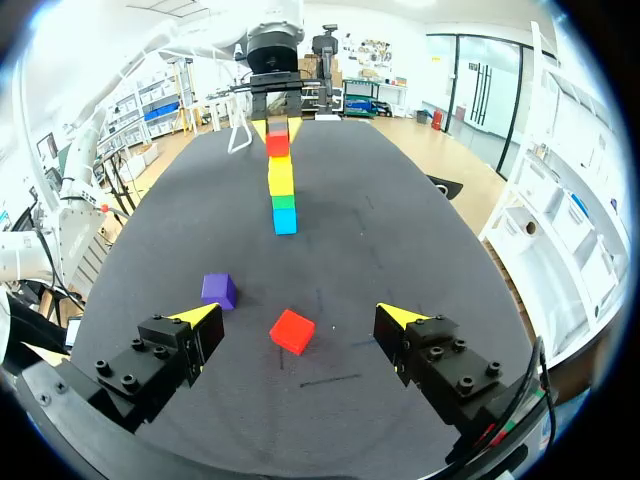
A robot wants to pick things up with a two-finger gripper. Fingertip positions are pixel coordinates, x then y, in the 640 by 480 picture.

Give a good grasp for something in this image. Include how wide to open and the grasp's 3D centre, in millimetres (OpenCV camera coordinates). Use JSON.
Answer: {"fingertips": [[271, 324], [318, 349]], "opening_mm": 54, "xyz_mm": [-12, 102, 189]}

